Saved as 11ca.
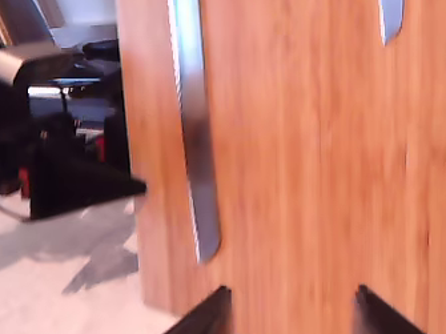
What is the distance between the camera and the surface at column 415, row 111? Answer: Approx. 30.5 centimeters.
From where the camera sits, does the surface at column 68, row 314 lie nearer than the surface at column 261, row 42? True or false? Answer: False.
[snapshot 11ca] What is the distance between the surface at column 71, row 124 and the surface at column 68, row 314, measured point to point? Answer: Approx. 16.4 centimeters.
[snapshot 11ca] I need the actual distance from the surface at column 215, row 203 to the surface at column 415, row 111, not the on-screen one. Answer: Approx. 16.7 centimeters.
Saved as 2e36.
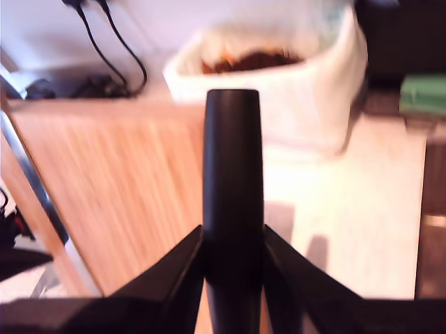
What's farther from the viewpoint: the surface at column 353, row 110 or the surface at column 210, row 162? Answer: The surface at column 353, row 110.
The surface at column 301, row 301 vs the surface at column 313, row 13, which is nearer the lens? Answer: The surface at column 301, row 301.
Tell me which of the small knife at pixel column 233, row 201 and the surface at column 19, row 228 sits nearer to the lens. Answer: The small knife at pixel column 233, row 201.
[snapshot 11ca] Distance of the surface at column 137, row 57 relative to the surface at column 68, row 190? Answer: Approx. 12.0 centimeters.
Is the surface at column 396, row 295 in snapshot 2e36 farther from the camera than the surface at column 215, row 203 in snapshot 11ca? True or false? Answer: False.
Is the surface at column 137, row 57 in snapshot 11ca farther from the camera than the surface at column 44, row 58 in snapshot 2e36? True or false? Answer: False.
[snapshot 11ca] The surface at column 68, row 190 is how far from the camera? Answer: Approx. 48.7 centimeters.
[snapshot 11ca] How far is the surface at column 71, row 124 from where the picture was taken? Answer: Approx. 54.3 centimeters.
